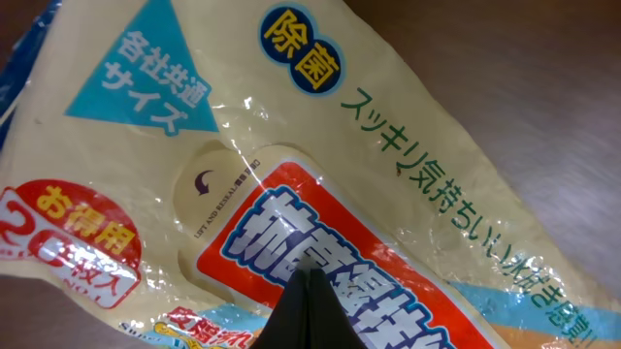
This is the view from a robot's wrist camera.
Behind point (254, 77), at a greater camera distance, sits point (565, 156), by 2.6 centimetres.
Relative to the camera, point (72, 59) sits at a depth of 8.0 centimetres.
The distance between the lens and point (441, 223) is 10.0 centimetres.
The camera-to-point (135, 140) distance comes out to 8.7 centimetres.
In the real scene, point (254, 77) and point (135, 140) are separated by 3.8 centimetres, point to point.
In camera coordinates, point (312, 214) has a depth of 9.2 centimetres.
